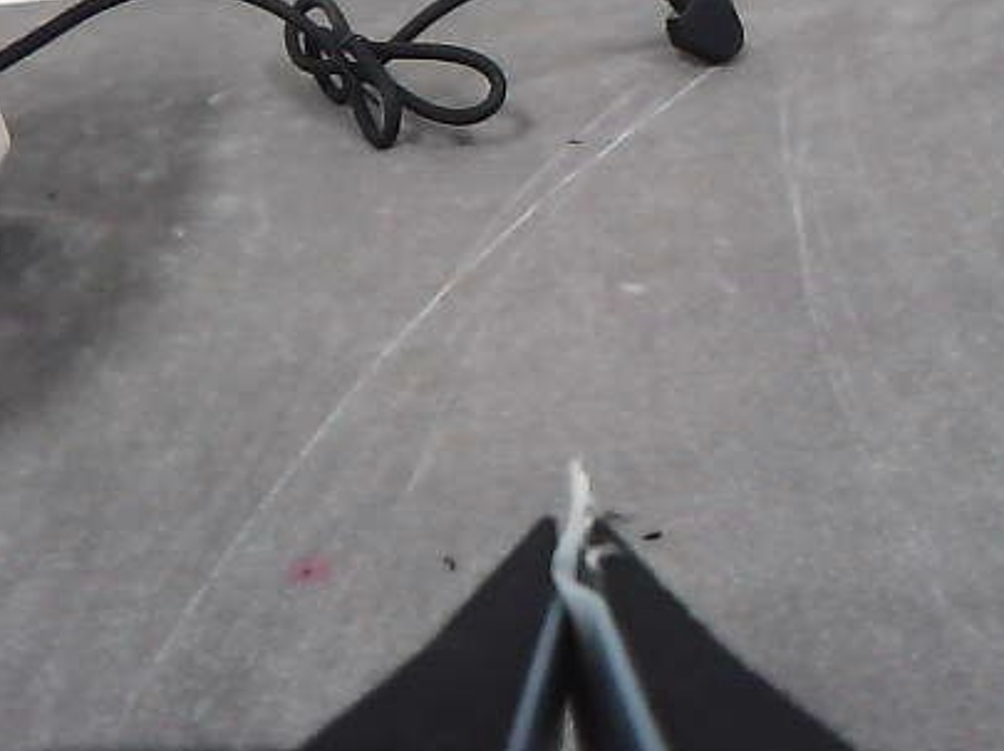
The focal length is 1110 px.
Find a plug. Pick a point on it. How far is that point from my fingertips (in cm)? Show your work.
Where the fingertips would meet: at (573, 544), depth ≈ 13.4 cm
Plug: at (707, 28), depth ≈ 52.9 cm
Forward = object depth − fingertip depth = 52.9 − 13.4 = 39.5 cm
Right of the fingertips ≈ 6.3 cm
Down from the fingertips ≈ -16.8 cm
Distance = √(forward² + right² + down²) = √(39.5² + 6.3² + (-16.8)²) = 43.4 cm
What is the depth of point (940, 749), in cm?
23.2
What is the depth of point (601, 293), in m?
0.380
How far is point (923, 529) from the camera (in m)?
0.281
